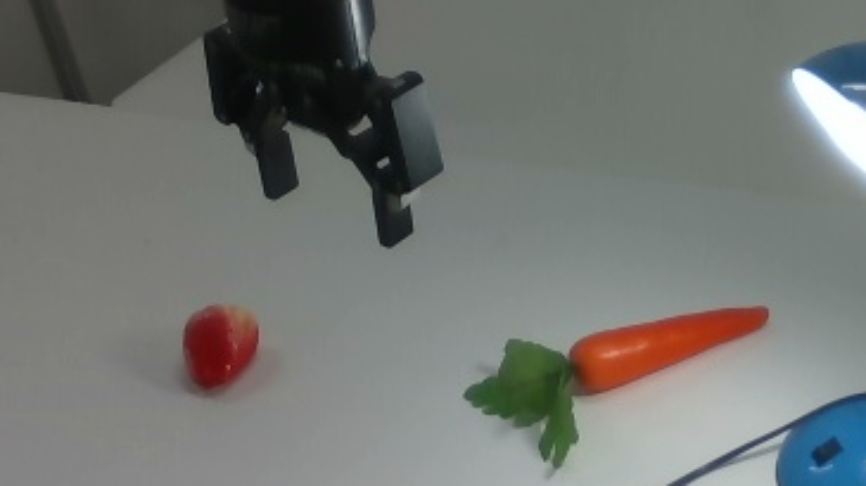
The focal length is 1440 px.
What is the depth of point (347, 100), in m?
0.750
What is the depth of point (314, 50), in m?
0.728
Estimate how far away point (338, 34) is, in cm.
73.0
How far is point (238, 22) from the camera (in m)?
0.730
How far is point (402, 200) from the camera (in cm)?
78.2
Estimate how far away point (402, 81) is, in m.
0.738
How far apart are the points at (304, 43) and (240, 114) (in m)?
0.116
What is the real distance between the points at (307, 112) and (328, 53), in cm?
4.3
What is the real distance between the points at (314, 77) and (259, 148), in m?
0.087
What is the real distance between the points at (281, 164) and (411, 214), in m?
0.100
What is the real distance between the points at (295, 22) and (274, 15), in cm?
1.1
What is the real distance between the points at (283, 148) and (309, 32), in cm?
13.0
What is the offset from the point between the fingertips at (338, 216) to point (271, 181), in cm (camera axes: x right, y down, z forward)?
-4.0, -2.1, 1.0
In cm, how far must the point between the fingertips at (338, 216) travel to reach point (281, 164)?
4.8
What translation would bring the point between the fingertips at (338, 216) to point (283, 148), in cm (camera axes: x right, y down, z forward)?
-3.3, -4.0, 1.0
